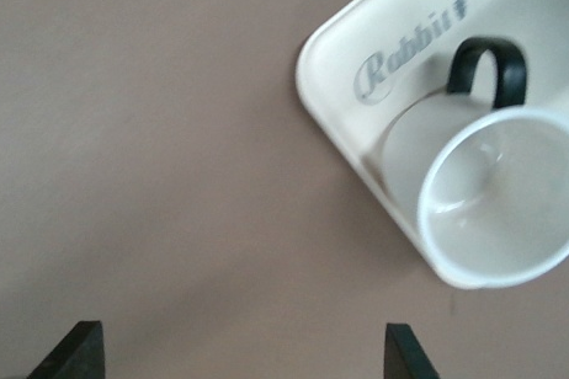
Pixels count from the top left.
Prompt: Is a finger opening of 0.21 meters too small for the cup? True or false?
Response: false

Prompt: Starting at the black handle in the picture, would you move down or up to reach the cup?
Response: down

